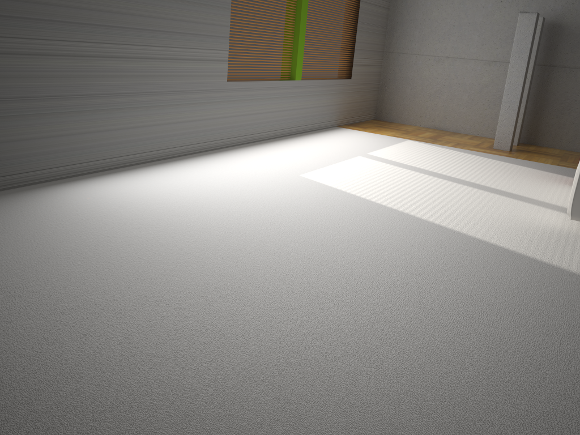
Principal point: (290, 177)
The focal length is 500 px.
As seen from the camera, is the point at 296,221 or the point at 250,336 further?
the point at 296,221

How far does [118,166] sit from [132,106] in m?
0.49

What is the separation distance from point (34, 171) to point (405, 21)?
6060 mm

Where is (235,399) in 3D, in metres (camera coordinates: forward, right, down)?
(1.54, -0.17, 0.68)

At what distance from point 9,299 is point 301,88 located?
457 centimetres

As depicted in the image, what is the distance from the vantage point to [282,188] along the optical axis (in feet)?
12.6

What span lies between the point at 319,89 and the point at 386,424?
209 inches

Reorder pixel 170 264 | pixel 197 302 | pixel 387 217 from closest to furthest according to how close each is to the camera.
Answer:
pixel 197 302
pixel 170 264
pixel 387 217

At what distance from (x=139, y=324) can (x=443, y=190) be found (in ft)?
9.88

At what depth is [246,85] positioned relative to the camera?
517cm

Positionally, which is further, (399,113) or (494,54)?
(399,113)

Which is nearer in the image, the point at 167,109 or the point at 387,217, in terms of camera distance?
the point at 387,217

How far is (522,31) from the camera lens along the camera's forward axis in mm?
6042

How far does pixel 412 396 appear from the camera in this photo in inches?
64.1

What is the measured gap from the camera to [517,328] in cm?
211

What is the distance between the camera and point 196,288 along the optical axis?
7.21ft

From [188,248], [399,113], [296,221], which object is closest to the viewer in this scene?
[188,248]

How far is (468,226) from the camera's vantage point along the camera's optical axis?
3347 millimetres

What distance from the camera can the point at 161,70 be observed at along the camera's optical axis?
13.6 ft

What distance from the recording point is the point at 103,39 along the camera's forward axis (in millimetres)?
3626

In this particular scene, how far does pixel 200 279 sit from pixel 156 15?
2.53m

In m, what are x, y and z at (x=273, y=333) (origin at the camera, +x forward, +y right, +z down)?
(1.91, -0.06, 0.60)

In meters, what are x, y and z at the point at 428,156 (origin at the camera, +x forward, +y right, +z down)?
(5.60, 1.55, -0.24)
